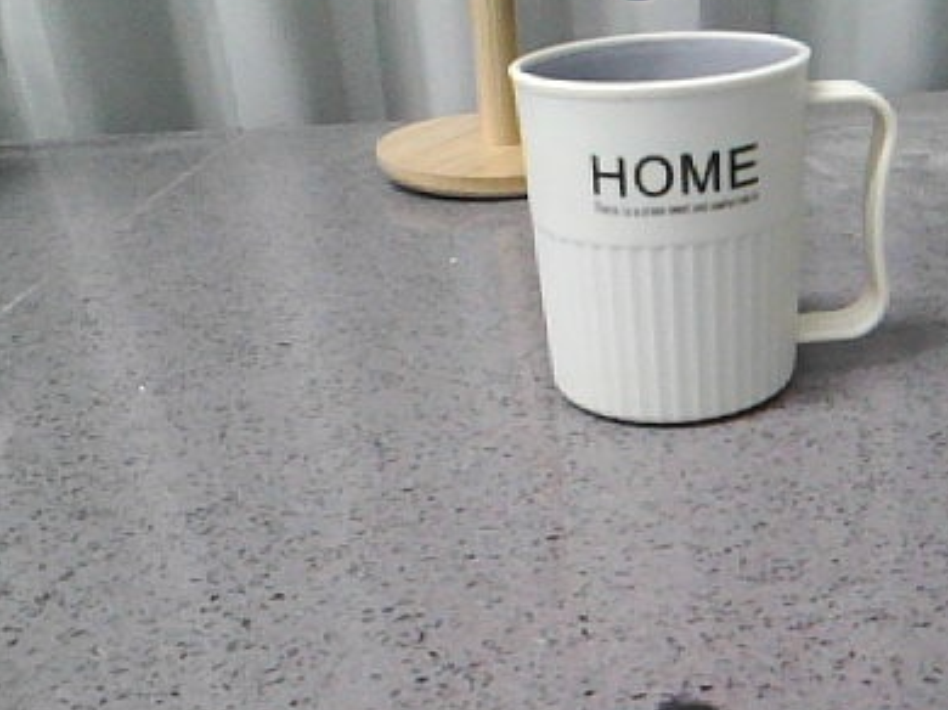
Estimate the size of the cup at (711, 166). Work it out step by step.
True size ≈ 11.6 cm
Endpoints: (693, 31), (746, 409)
Apparent size = √((746 - 693)² + (409 - 31)²) = 382 px
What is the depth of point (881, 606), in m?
0.267
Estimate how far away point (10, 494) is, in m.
0.333
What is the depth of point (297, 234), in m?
0.537
